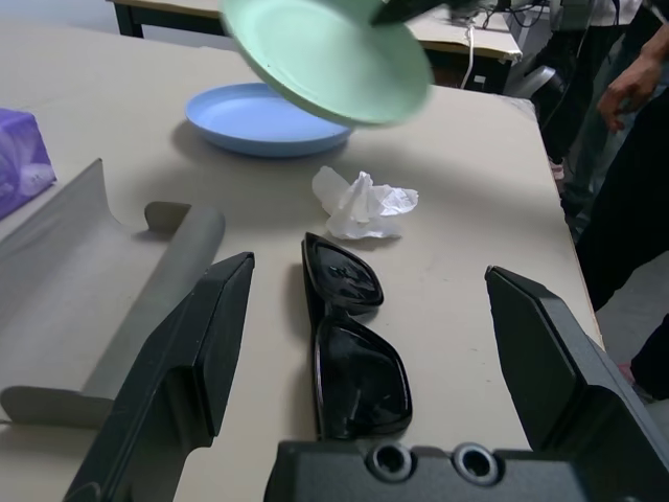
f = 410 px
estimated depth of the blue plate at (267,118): 48.5 cm
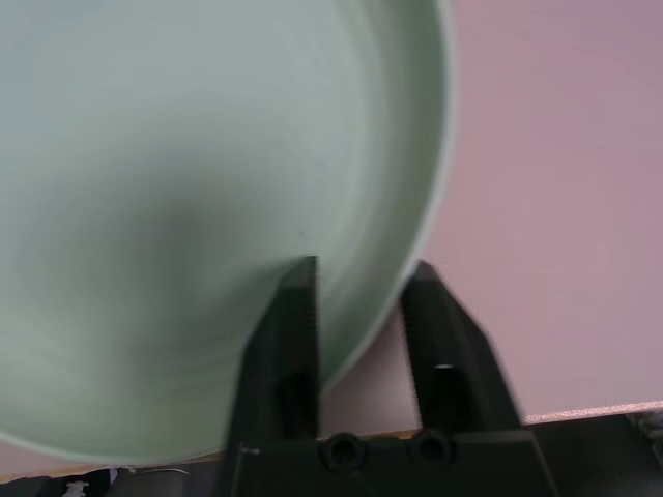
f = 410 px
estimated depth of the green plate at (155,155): 13.7 cm
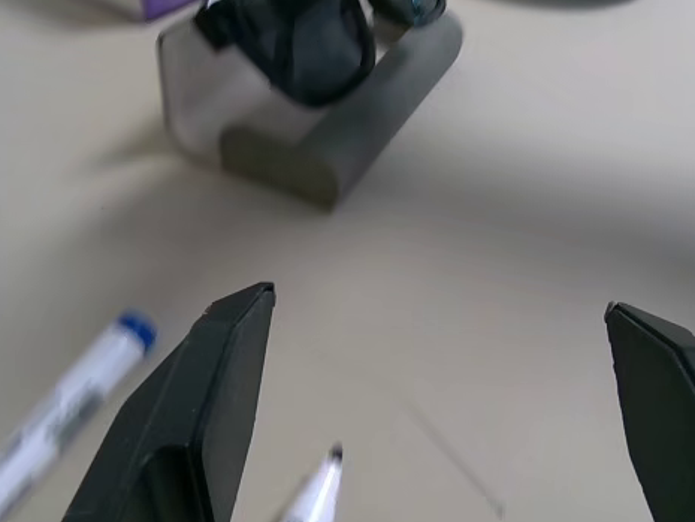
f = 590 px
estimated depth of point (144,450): 7.7 cm
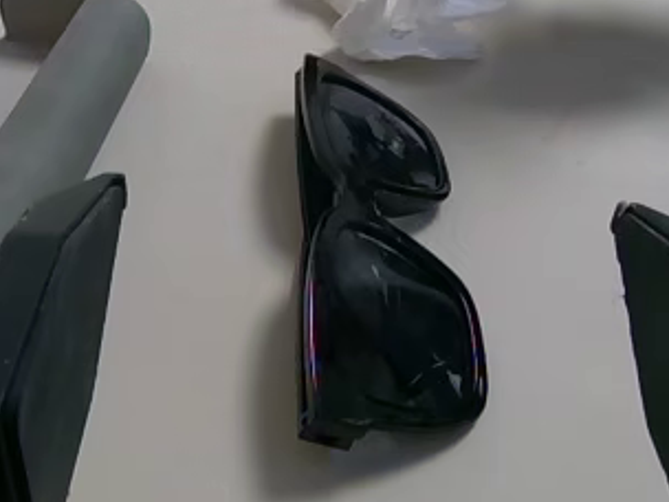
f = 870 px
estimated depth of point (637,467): 23.1 cm
